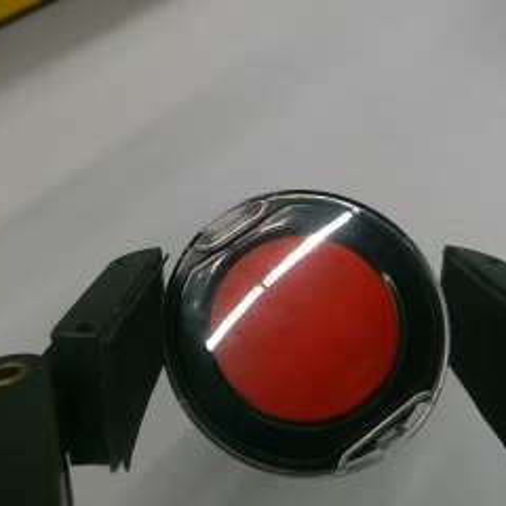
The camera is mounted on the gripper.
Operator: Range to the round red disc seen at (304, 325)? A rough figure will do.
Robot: about 8 cm
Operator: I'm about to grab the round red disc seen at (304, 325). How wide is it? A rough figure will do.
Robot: about 3 cm
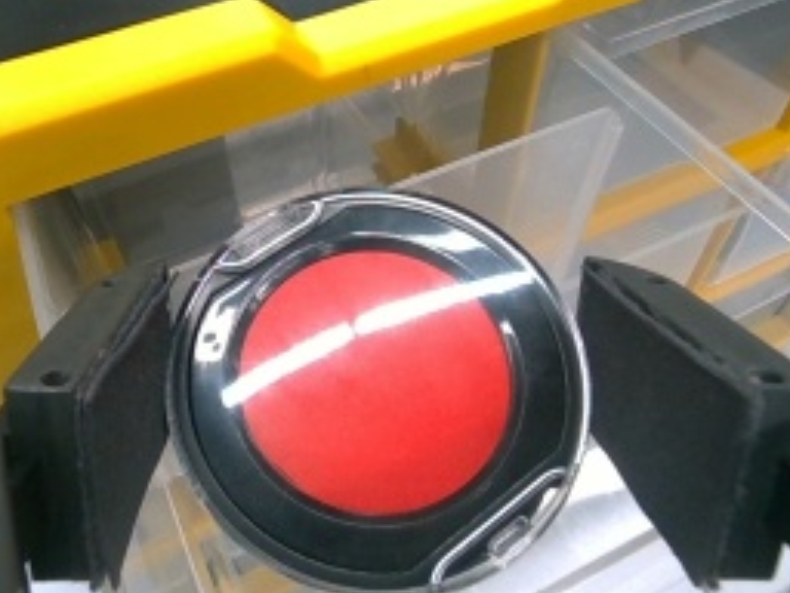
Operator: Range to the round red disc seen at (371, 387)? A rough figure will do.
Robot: about 8 cm
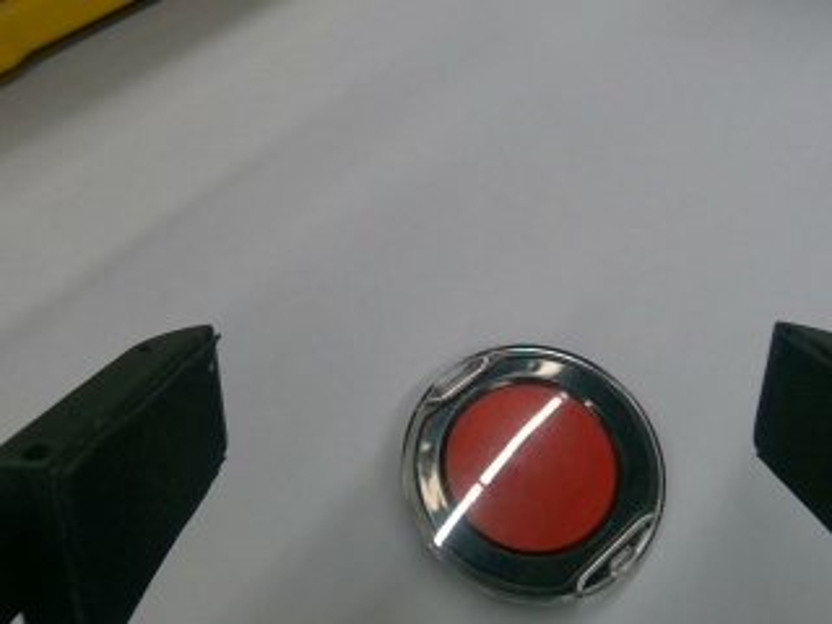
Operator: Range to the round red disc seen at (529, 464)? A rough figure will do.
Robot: about 13 cm
